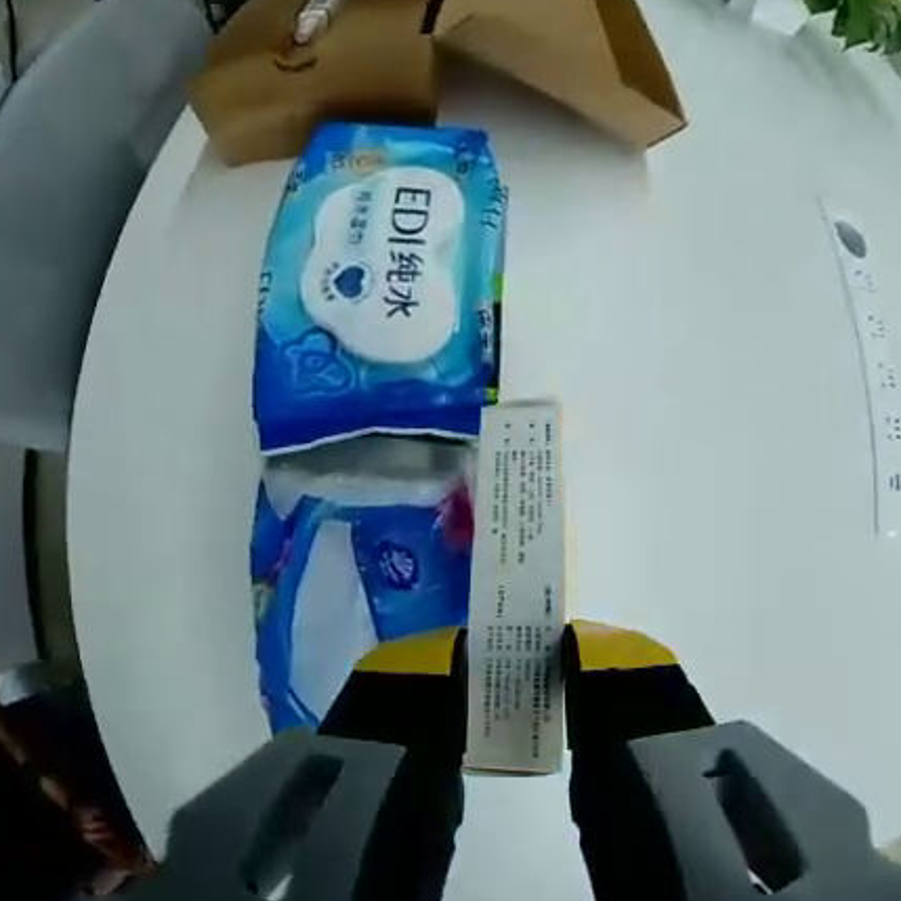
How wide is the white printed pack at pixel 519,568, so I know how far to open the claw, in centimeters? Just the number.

2.6

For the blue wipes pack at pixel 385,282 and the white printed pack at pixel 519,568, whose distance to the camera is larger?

blue wipes pack

